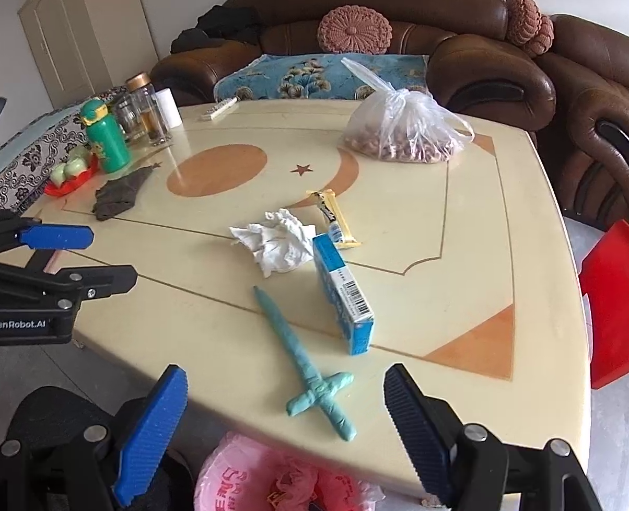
[request] How far away from the viewer does the teal clay sword at <307, 363> sit? [mm] Answer in a sentence.
[reply] Its depth is about 285 millimetres.
[request] Is the yellow snack wrapper at <335, 217> or is the pink liner at <282, 507> the farther one from the camera? Answer in a sentence.
[reply] It would be the pink liner.
[request] Tell me the distance from the viewpoint to the crumpled white tissue at <275, 241>. [mm] Tell me briefly.
[reply] About 381 millimetres from the camera.
[request] Distance, the pink liner at <282, 507> to the crumpled white tissue at <275, 241>? [mm] Answer in a sentence.
[reply] It's about 497 millimetres.
